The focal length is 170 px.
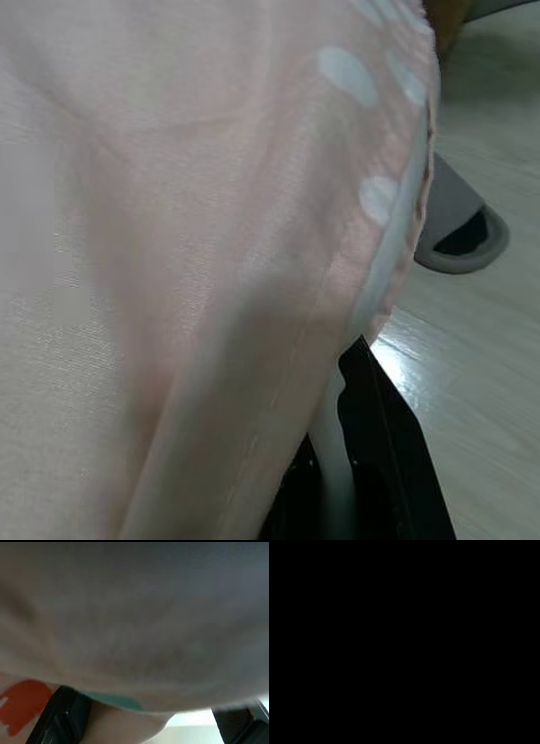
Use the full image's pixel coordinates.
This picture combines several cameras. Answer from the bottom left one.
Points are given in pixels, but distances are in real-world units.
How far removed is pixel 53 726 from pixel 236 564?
0.302 ft

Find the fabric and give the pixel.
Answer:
[134, 626]

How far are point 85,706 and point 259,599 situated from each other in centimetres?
8.8

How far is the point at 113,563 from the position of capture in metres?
0.065

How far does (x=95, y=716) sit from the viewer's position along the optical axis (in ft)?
0.272

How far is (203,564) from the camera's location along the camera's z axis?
65 mm

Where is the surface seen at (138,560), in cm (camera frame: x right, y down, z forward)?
(0.1, -3.1, 6.5)

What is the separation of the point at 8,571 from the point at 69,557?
0.023 meters

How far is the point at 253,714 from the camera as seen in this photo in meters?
0.063

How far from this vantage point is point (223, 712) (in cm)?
7.9

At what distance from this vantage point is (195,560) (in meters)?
0.065

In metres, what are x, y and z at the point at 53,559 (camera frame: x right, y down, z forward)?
(-0.032, -0.032, 0.066)

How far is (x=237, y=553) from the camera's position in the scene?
63 millimetres

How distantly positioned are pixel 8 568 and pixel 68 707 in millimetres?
59

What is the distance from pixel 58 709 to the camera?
2.70 inches
